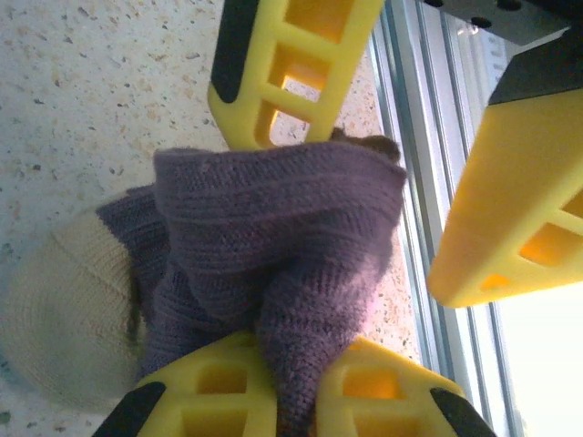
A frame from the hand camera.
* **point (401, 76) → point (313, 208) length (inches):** 8
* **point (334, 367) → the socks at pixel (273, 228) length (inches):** 1
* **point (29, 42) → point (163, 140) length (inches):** 2
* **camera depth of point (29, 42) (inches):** 5
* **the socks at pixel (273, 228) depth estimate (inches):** 3
